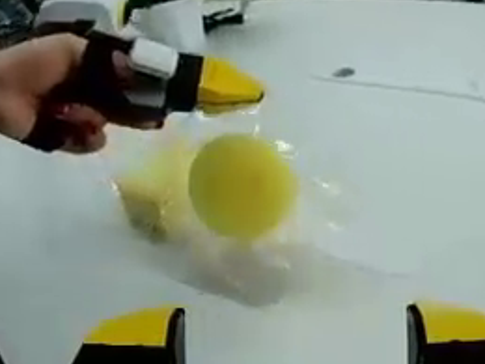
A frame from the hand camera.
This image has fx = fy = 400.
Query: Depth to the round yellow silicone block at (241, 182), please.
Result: I'd say 0.275 m.
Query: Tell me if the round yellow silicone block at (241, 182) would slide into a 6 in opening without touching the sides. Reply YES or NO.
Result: YES.
